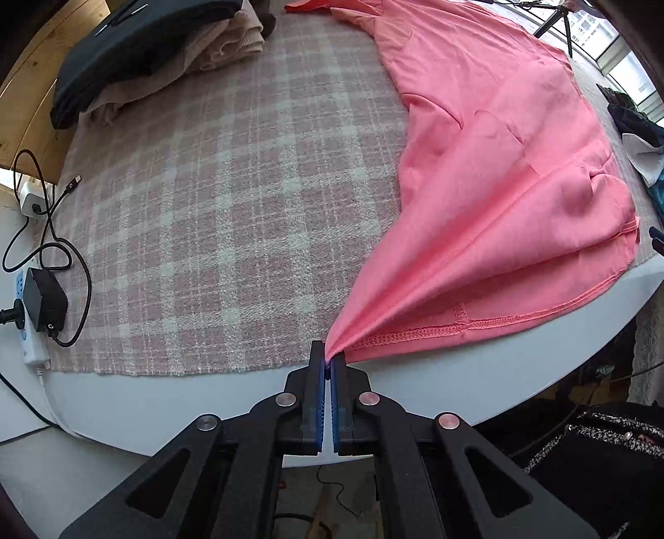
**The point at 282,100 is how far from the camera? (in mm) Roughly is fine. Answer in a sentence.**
The distance between the lens and the point at 282,100 is 192 millimeters.

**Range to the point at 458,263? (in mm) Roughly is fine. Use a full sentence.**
The distance from the camera to the point at 458,263 comes out to 144 millimeters.

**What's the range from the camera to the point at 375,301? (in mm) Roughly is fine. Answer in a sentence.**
The picture puts the point at 375,301 at a depth of 133 millimeters.

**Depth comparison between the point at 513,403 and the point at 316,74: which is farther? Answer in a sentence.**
Of the point at 513,403 and the point at 316,74, the more remote from the camera is the point at 316,74.

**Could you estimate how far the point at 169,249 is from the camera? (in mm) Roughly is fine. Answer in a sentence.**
The point at 169,249 has a depth from the camera of 174 millimeters.

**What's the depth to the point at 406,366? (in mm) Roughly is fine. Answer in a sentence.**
The point at 406,366 has a depth from the camera of 175 millimeters.

